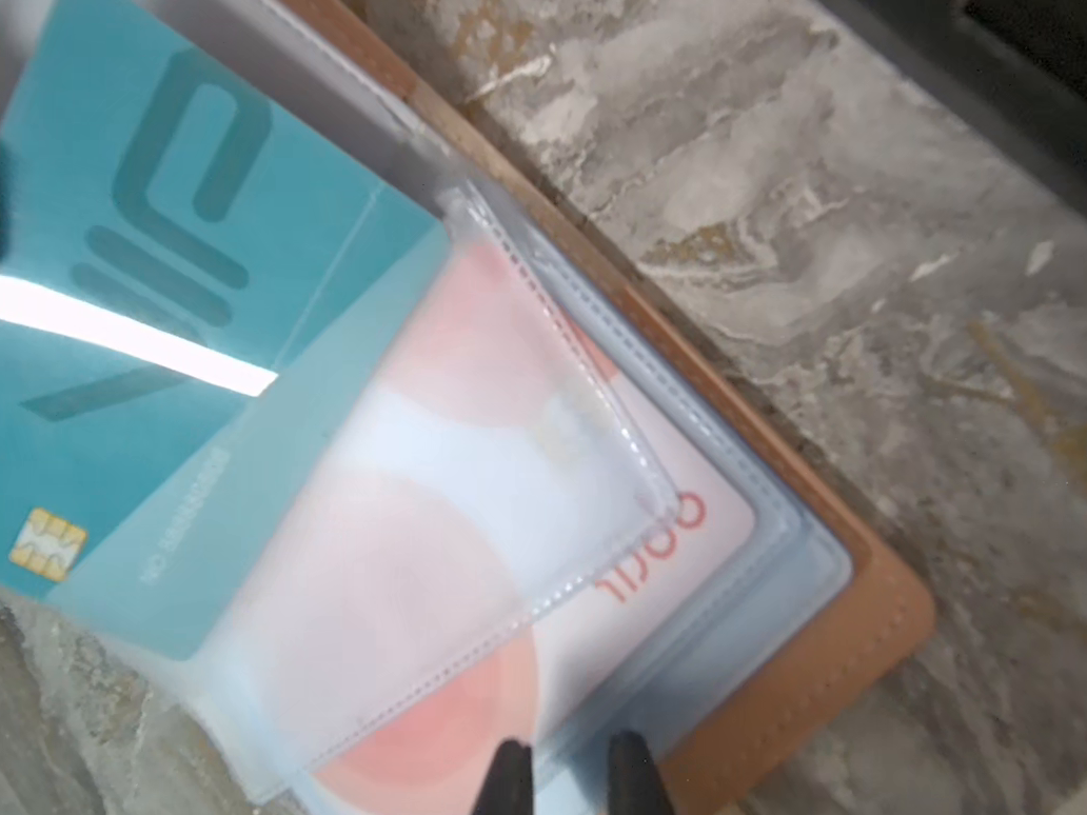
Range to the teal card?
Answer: I'd say 10.1 centimetres.
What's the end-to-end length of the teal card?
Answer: around 8.1 centimetres
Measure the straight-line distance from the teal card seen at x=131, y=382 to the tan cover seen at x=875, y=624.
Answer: My estimate is 10.7 centimetres.
